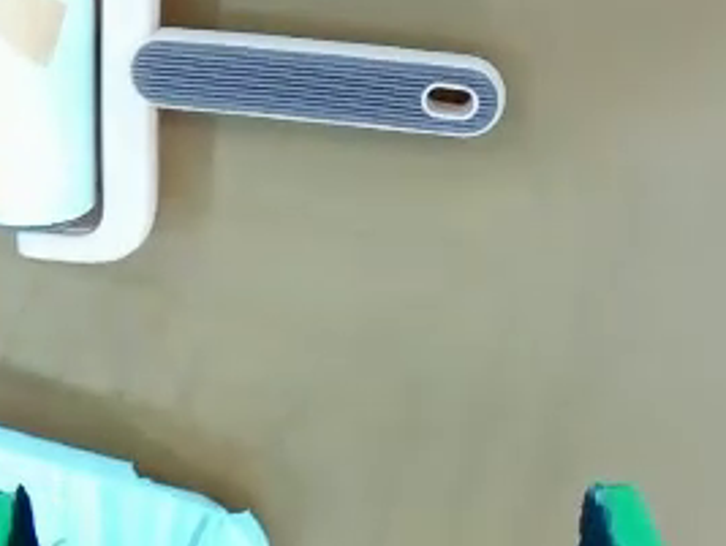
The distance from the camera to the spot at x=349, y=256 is 13.7 inches.
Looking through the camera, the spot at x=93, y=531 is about 15.0 inches away.
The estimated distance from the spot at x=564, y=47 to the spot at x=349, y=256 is 4.2 inches.
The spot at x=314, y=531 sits 16.2 inches from the camera.
